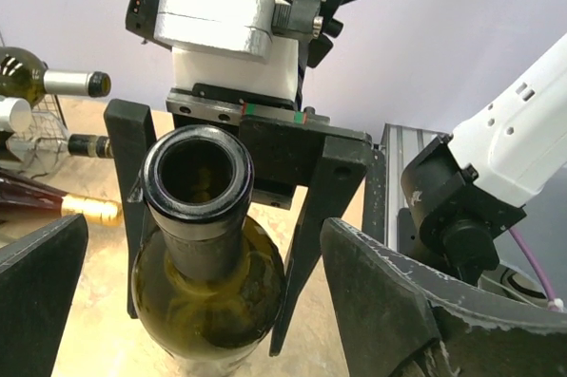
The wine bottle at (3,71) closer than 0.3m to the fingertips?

No.

